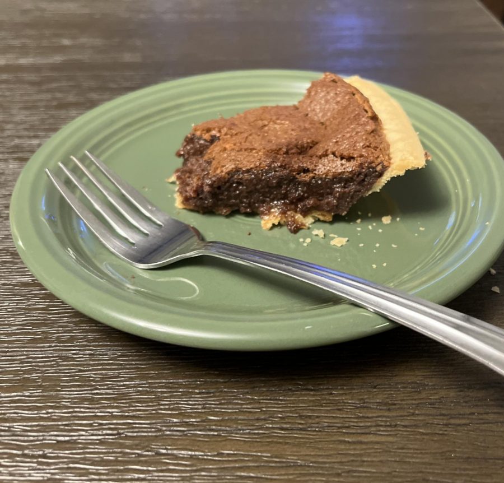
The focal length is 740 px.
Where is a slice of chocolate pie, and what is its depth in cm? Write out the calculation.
Position in the image: (298, 156)
Endpoints: (177, 182), (413, 129)
Apparent span = √((413 − 177)² + (182 − 129)²) = 242 px
Actual span ≈ 9.3 cm
Depth = focal length × actual span ÷ apparent span = 740 × 9.3 ÷ 242 = 28.4 cm
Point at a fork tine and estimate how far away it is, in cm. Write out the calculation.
Position in the image: (89, 217)
Endpoints: (45, 170), (122, 252)
Apparent span = √((122 − 45)² + (252 − 170)²) = 112 px
Actual span ≈ 4.1 cm
Depth = focal length × actual span ÷ apparent span = 740 × 4.1 ÷ 112 = 27.1 cm
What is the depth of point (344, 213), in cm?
28.1
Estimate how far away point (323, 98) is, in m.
0.299
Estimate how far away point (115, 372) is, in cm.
23.3
